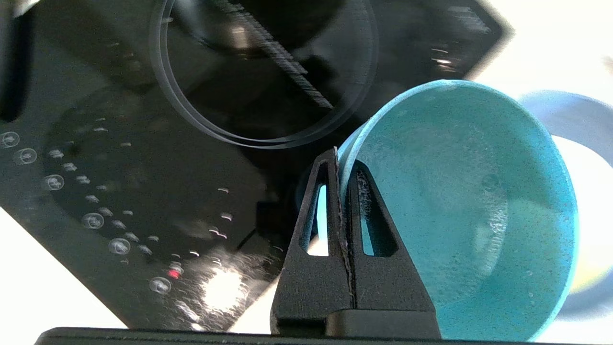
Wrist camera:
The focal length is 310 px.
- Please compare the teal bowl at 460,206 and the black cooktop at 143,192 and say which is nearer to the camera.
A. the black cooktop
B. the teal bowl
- B
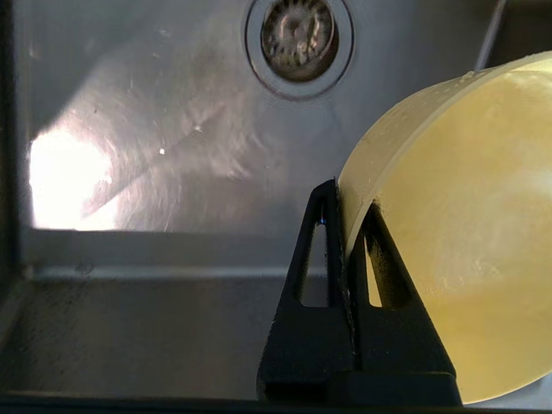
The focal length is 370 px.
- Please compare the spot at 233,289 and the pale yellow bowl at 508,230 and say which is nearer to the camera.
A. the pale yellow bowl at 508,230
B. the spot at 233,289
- A
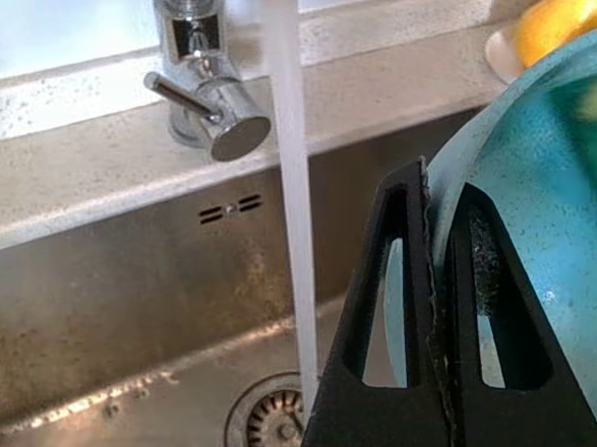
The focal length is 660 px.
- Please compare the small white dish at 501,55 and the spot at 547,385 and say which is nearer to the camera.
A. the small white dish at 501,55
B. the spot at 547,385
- B
